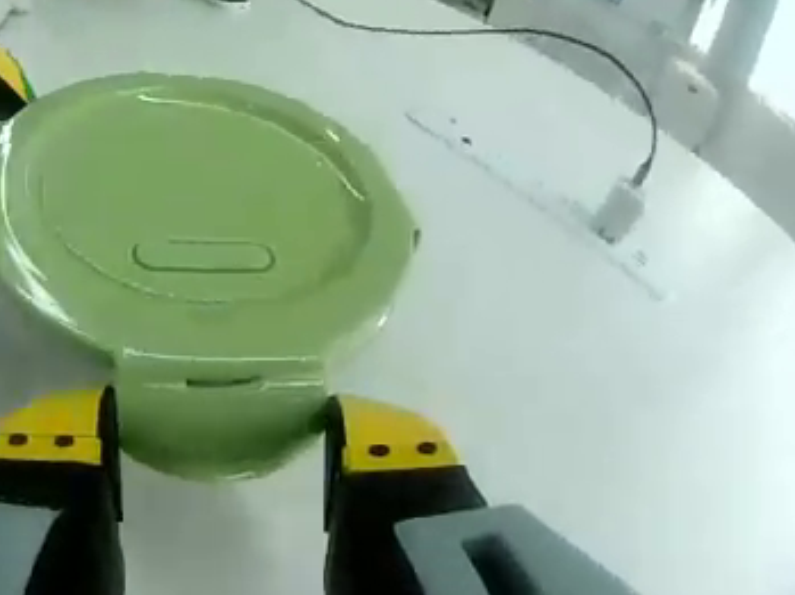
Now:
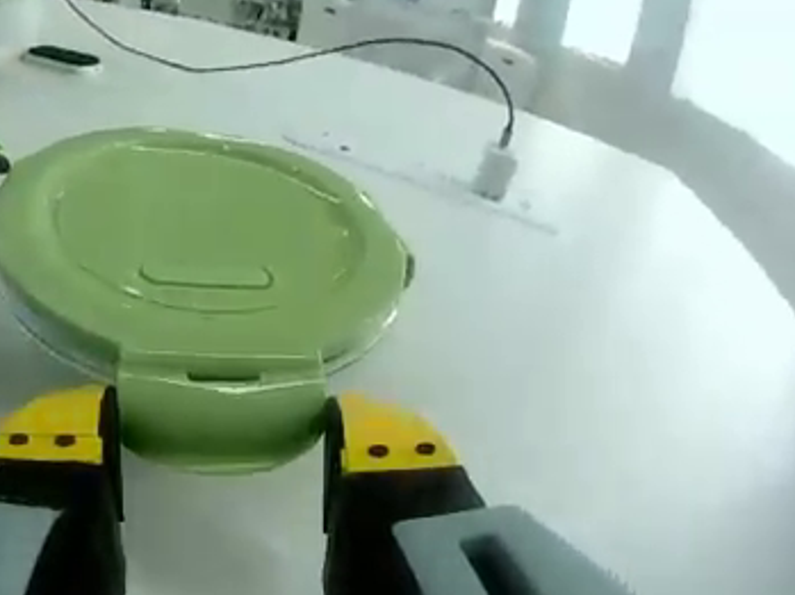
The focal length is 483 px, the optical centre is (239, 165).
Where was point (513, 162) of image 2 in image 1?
[640, 205]
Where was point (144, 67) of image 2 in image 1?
[295, 12]
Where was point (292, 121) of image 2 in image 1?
[425, 98]
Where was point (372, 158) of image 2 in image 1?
[494, 158]
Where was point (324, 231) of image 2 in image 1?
[300, 229]
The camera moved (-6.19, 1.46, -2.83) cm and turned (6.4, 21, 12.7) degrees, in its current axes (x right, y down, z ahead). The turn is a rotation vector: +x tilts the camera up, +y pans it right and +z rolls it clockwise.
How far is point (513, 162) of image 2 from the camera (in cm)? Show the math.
Same point in image 1: (640, 205)
Lens distortion: too large to triangulate
Depth by eye ≈ 41.3 cm
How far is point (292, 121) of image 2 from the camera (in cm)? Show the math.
Same point in image 1: (425, 98)
Lens distortion: too large to triangulate
Depth by eye ≈ 54.1 cm
